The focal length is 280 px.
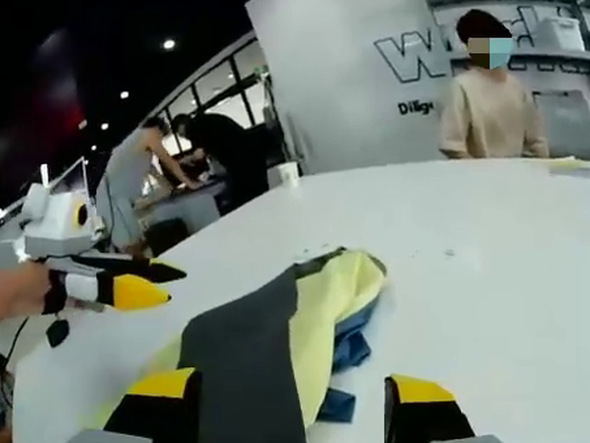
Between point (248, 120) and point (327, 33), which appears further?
point (248, 120)

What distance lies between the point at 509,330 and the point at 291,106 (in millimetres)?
2748

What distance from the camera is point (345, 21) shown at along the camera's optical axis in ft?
6.885

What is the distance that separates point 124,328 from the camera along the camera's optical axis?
1.258 feet

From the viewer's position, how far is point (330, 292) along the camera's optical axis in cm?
24.0

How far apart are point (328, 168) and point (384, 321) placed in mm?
2591

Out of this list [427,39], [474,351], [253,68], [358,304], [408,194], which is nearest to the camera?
[474,351]

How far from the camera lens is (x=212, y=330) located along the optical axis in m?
0.275

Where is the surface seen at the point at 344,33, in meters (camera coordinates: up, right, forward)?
(1.809, 0.491, 2.162)

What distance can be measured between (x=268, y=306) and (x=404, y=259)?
0.190m

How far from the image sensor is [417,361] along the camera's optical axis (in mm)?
195

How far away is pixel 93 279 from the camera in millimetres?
164

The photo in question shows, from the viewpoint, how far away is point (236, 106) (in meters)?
3.838

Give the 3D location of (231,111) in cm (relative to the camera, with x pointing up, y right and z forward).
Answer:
(170.2, -94.3, 391.1)

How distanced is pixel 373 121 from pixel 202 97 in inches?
116.88

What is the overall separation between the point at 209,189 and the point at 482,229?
2.222m

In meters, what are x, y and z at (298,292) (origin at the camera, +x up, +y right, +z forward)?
(-0.086, 0.005, 0.327)

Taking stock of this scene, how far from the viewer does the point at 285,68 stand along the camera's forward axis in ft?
8.247

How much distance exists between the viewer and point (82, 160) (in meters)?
0.635

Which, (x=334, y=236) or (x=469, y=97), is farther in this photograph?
(x=469, y=97)

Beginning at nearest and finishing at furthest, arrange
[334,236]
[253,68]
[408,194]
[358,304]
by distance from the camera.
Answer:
[358,304] → [334,236] → [408,194] → [253,68]

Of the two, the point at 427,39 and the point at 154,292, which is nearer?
the point at 154,292

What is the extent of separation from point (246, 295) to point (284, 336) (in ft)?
0.523
